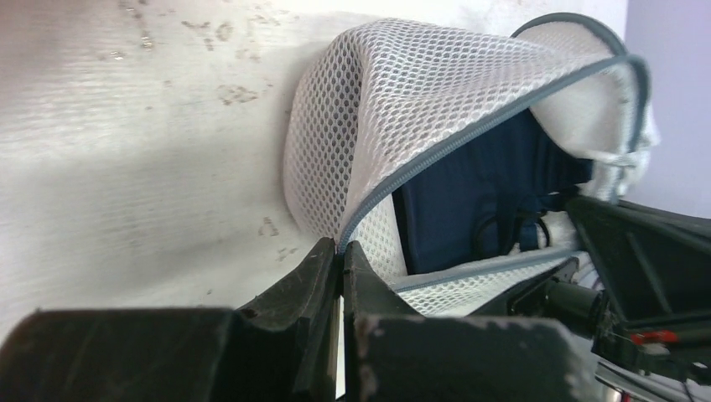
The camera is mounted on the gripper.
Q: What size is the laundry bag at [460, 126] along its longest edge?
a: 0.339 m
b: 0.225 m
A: b: 0.225 m
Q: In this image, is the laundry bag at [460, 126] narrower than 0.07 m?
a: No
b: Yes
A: a: No
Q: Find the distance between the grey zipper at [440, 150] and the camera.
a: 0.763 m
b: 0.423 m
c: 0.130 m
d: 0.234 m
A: c: 0.130 m
